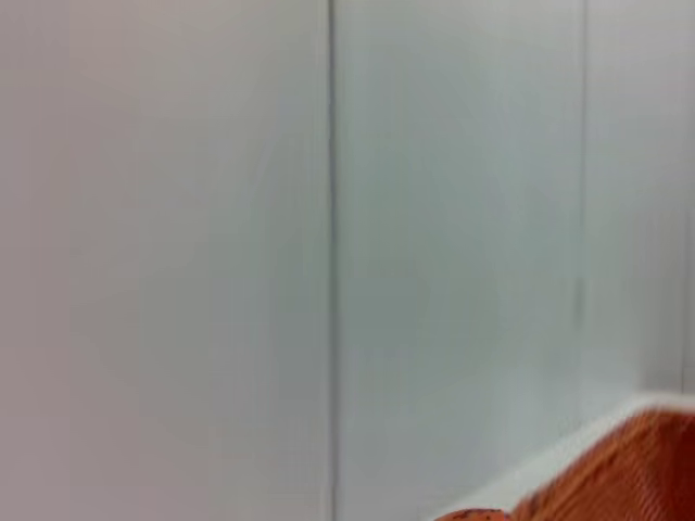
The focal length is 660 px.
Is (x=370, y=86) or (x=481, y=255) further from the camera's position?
(x=481, y=255)

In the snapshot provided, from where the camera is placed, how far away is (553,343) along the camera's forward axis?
2.157 ft

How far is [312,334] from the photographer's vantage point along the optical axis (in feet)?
1.38

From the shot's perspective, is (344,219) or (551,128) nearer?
(344,219)

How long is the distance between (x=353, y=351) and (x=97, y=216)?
0.665 ft

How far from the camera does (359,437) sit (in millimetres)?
461

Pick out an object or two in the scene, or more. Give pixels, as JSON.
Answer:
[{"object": "basket", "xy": [642, 468]}, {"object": "pastry", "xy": [476, 515]}]

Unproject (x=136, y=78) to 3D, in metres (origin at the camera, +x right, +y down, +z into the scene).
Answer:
(-0.096, -0.088, 0.315)

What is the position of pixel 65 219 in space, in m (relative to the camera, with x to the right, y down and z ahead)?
(-0.123, -0.020, 0.298)

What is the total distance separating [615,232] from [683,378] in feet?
0.95

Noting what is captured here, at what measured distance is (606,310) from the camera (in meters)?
0.73

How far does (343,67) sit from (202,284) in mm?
169

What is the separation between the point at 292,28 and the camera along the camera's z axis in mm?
387

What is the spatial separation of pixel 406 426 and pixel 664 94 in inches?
21.65

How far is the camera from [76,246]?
0.993 feet

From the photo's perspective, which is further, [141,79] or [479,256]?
[479,256]

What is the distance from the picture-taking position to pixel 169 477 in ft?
1.15

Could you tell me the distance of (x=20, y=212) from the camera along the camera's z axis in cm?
28.2
